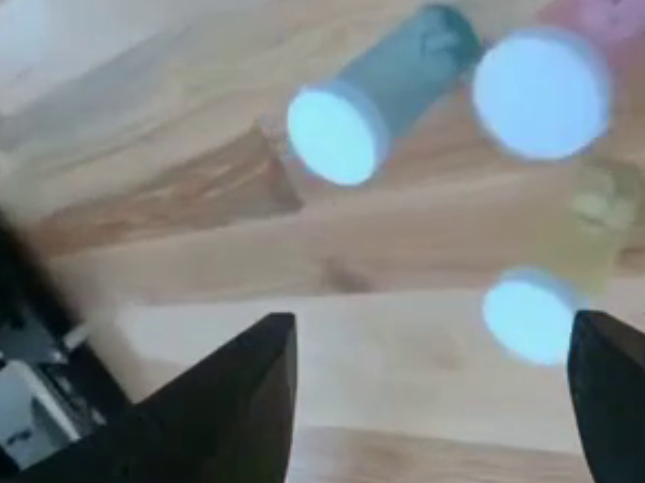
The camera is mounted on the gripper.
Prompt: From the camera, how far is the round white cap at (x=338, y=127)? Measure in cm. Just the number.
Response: 16.8

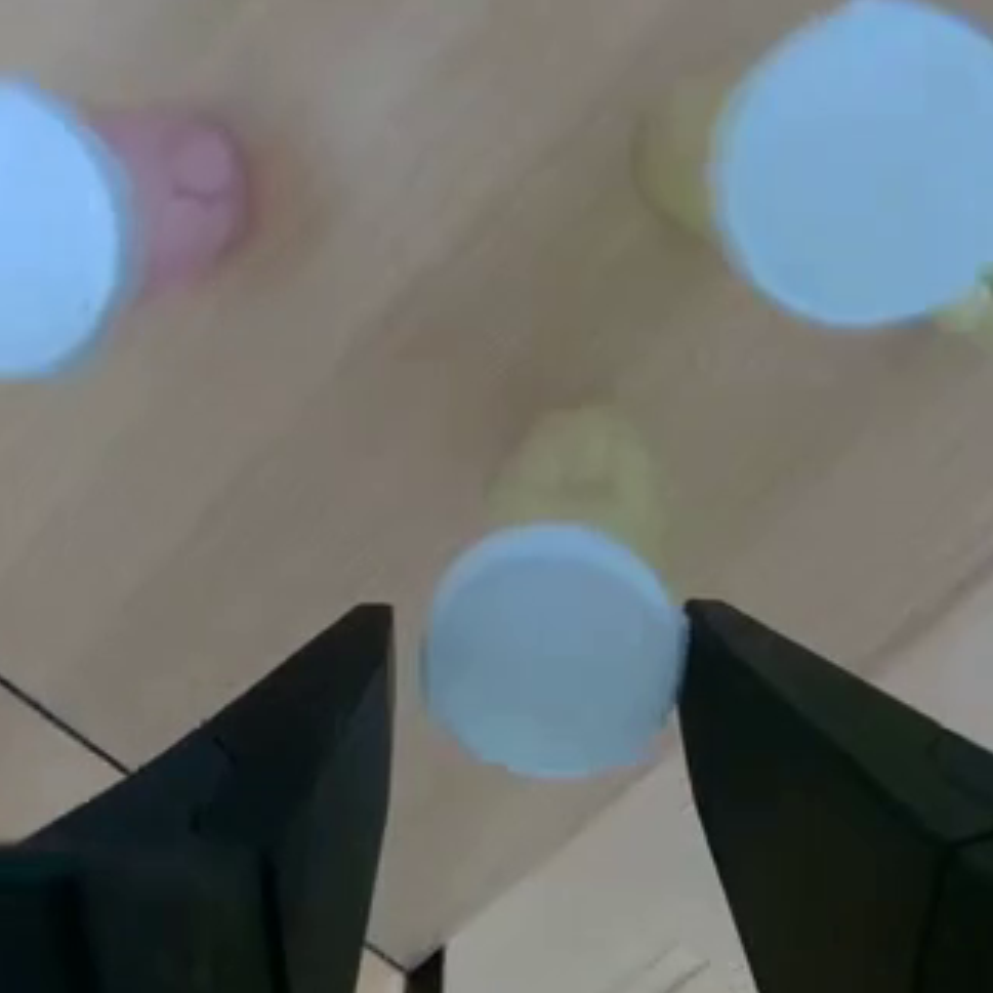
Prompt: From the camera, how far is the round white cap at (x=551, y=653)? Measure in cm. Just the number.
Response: 9.6

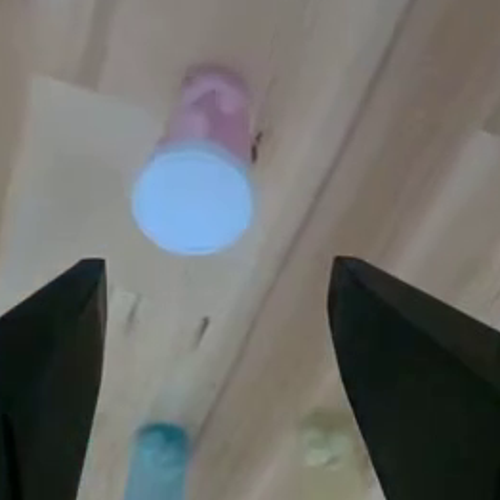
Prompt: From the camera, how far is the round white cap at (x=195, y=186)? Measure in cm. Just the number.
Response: 12.8

